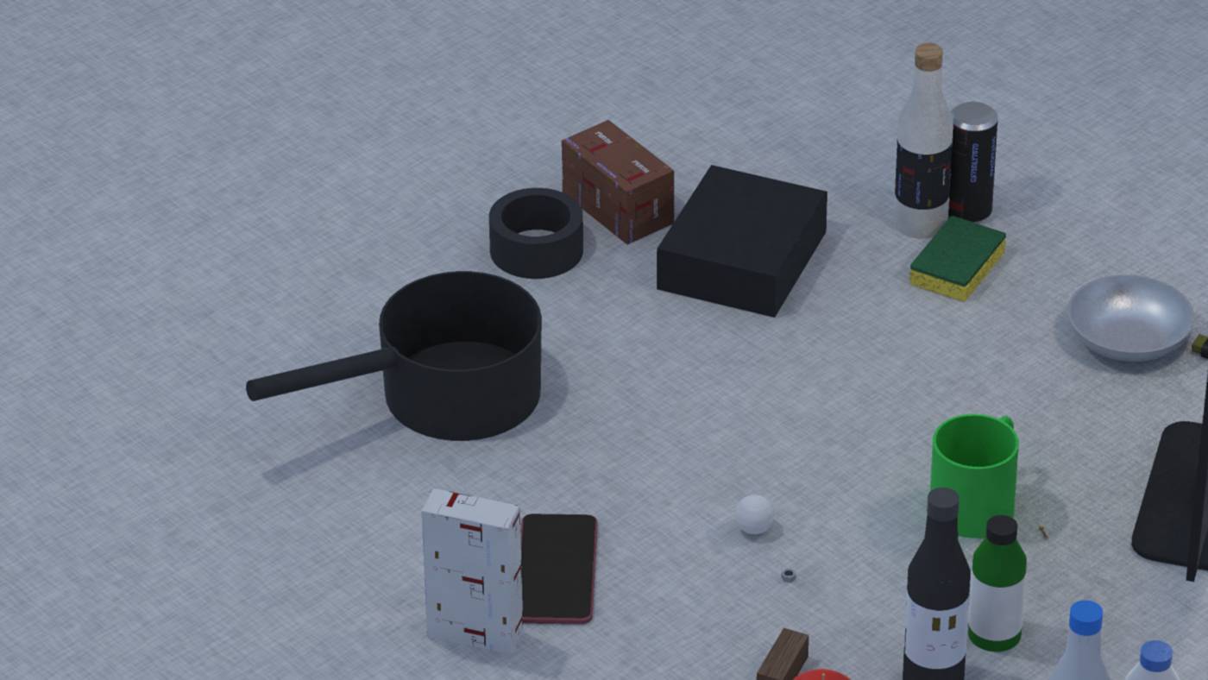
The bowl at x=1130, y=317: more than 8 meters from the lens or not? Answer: no
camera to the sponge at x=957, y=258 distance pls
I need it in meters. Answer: 4.60
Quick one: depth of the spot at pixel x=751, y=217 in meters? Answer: 4.61
